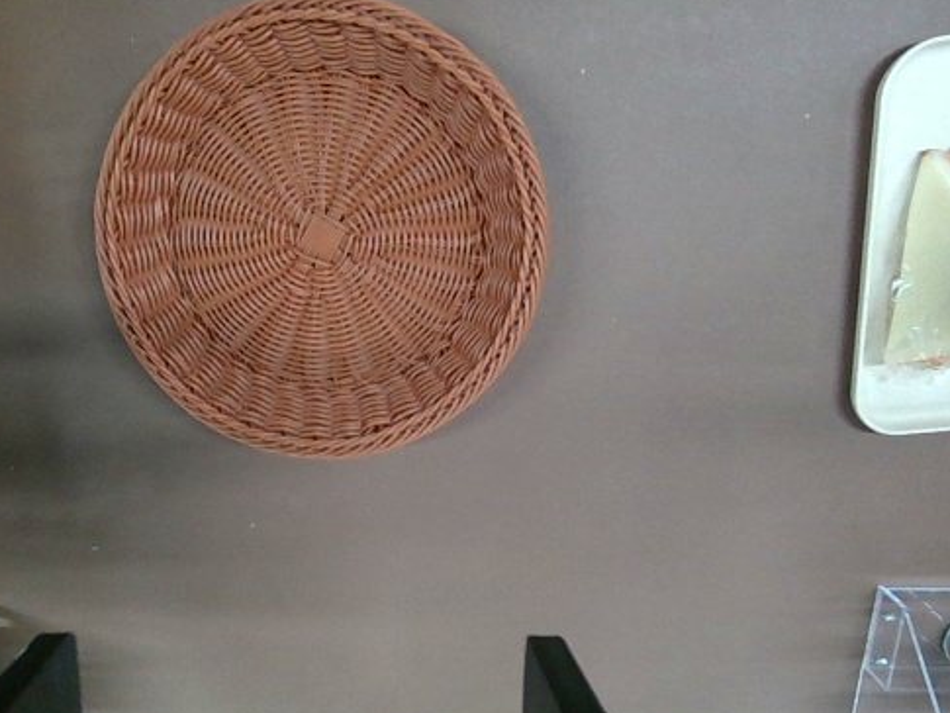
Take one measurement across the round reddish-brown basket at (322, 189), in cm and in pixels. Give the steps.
True size: about 28.9 cm
Edges: (96, 226), (547, 226)
Size in the image = 547 - 96 = 451 px
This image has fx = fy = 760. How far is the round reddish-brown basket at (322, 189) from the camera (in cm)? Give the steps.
Depth = focal length * true size / size in the image = 760 * 28.9 / 451 = 48.7 cm
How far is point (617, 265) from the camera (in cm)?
53.2
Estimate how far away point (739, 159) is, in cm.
50.7
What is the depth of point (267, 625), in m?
0.638
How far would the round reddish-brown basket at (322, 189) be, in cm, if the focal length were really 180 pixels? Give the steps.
Depth = focal length * true size / size in the image = 180 * 28.9 / 451 = 11.5 cm
